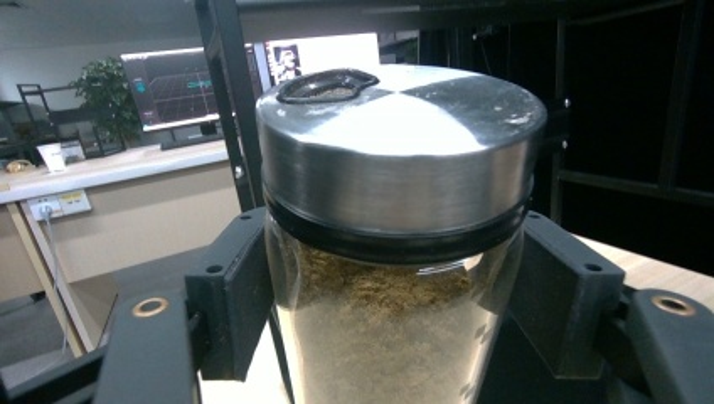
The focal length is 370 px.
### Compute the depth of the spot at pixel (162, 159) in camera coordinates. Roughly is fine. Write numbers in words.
one hundred thirty-nine centimetres

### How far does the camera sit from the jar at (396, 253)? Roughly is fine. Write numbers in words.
six centimetres

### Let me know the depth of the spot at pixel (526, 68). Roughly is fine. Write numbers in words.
one hundred twenty-eight centimetres

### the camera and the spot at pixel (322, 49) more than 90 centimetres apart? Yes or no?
yes

